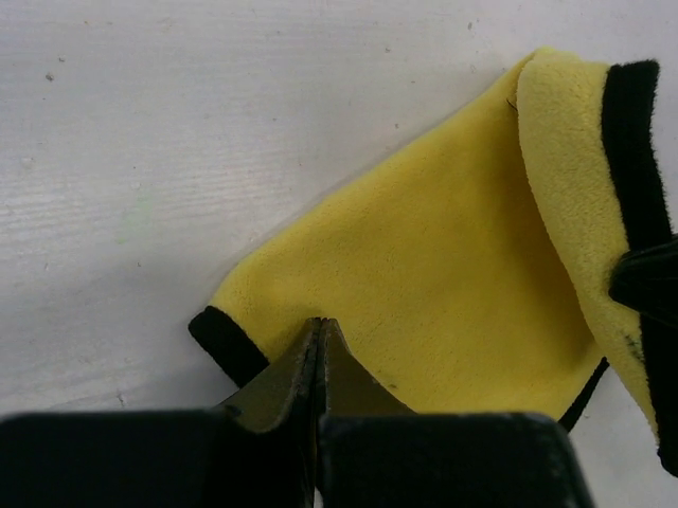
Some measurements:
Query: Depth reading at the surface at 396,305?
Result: roughly 164 millimeters
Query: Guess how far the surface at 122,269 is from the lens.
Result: roughly 132 millimeters
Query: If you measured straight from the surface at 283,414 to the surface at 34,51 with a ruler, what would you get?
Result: roughly 133 millimeters
